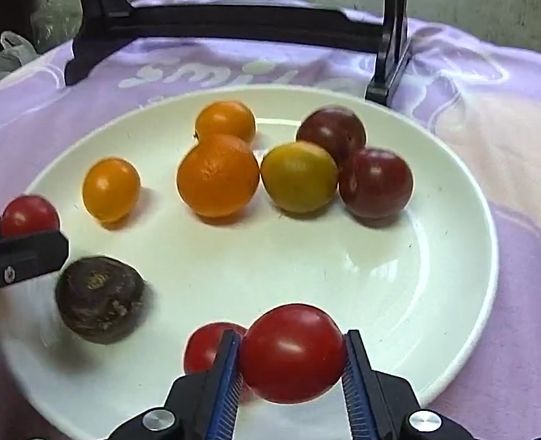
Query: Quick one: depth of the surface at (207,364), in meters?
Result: 0.14 meters.
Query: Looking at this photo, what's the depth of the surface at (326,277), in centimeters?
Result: 20 centimeters.
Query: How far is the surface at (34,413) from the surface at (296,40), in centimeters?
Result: 36 centimeters.
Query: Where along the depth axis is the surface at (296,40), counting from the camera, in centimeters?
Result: 37 centimeters.
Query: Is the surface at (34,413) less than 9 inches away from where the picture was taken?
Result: Yes.
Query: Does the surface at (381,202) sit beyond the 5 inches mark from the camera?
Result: Yes.
